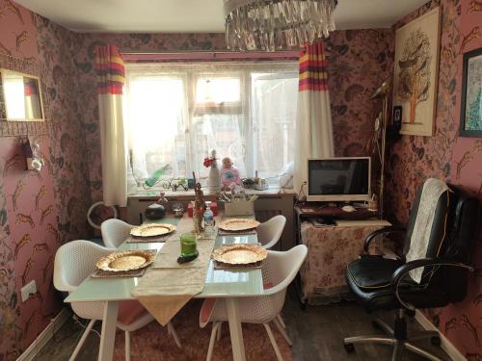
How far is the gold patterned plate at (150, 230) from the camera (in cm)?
245.7
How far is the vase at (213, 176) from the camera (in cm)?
308.2
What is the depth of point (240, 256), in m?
1.96
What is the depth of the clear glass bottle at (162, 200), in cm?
295.5
